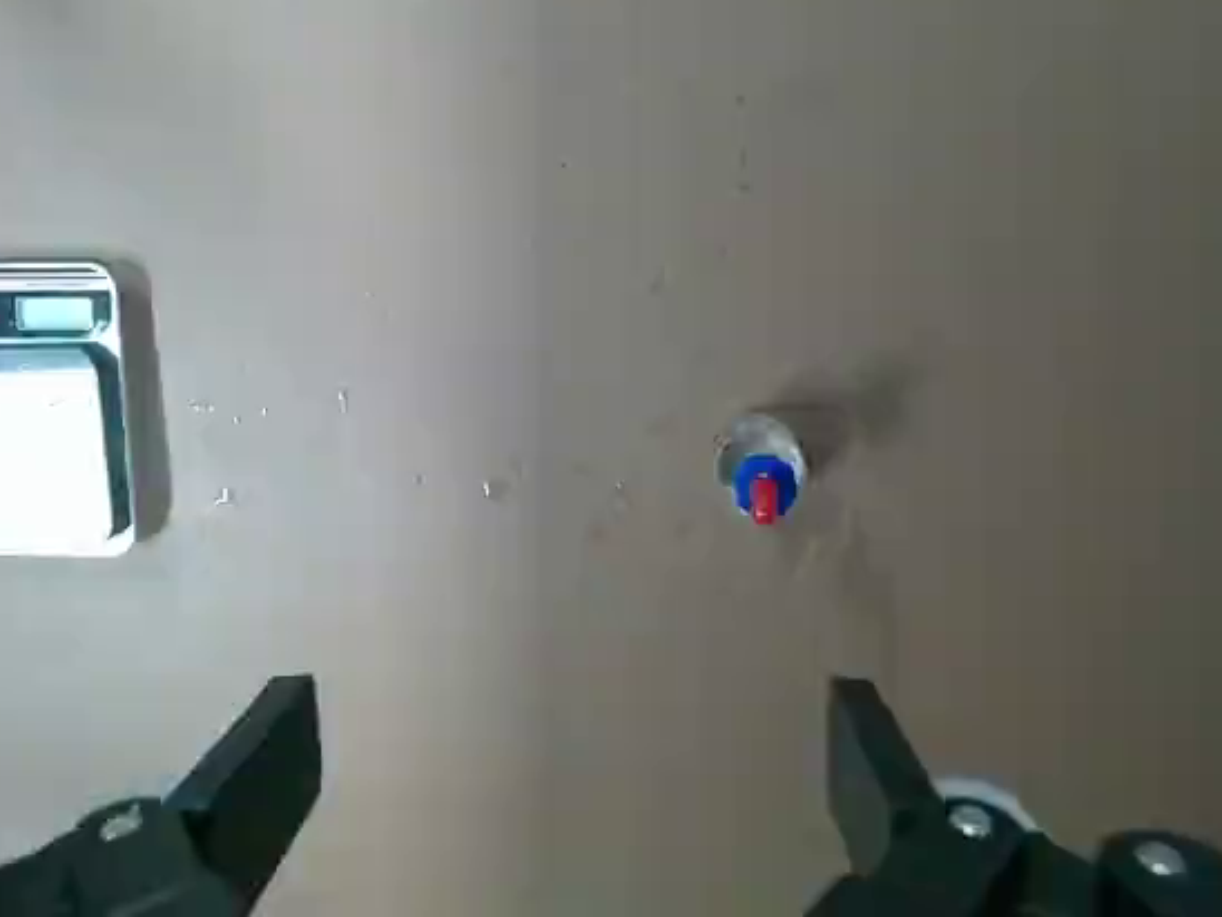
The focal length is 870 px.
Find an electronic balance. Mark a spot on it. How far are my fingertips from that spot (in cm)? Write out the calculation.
Where the fingertips would meet: pixel (579, 688), depth: about 15.6 cm
Electronic balance: pixel (16, 375), depth: about 57.8 cm
Ahead = object depth - fingertip depth = 57.8 - 15.6 = 42.2 cm
Right of the fingertips: about -40.4 cm
Down from the fingertips: about -6.1 cm
Total distance = sqrt(ahead^2 + right^2 + down^2) = sqrt(42.2^2 + (-40.4)^2 + (-6.1)^2) = 58.7 cm
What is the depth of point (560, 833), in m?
0.632
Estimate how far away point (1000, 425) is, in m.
0.571
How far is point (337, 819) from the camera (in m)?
0.643
